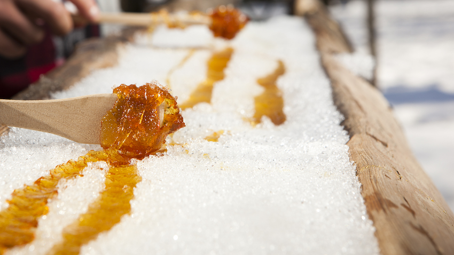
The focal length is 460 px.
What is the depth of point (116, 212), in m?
0.228
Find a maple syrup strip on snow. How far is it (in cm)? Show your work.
Location: (270, 98)
Edge pixels: (259, 122), (279, 61)
Size in pixels = √((279 - 259)² + (122 - 61)²) = 64 px
Physical size ≈ 4.9 cm
Depth = focal length × physical size / size in pixels = 460 × 4.9 / 64 = 35.2 cm
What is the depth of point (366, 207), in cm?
22.6
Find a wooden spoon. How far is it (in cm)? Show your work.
Location: (145, 18)
Edge pixels: (72, 18), (211, 20)
Size in pixels = √((211 - 72)² + (20 - 18)²) = 139 px
Physical size ≈ 14.8 cm
Depth = focal length × physical size / size in pixels = 460 × 14.8 / 139 = 49.0 cm
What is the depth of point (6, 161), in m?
0.254
